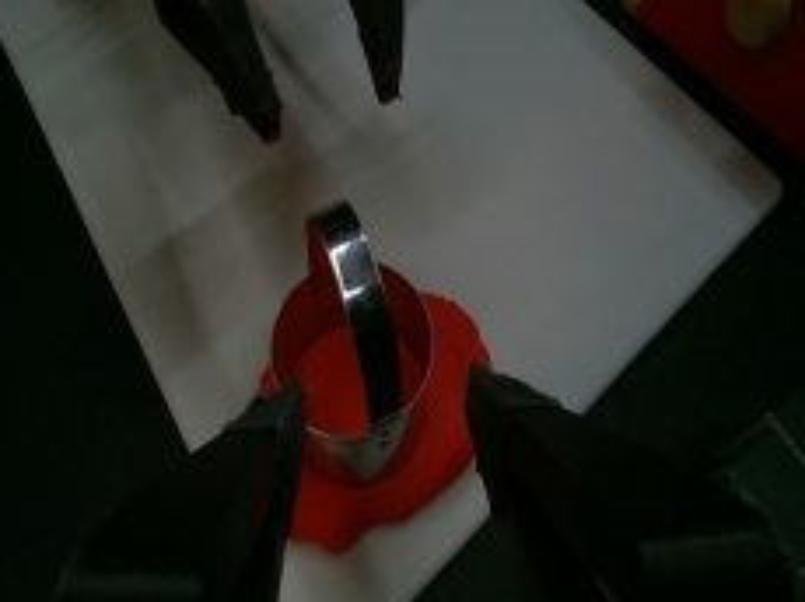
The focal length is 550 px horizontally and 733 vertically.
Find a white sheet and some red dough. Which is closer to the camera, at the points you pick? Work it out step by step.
White sheet: pixel (575, 131), depth ~ 27.0 cm
Red dough: pixel (435, 453), depth ~ 20.8 cm
Depths: 20.8 < 27.0
Closer: red dough
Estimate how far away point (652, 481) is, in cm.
8.4
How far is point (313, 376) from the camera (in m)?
0.218
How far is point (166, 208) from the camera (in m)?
0.273
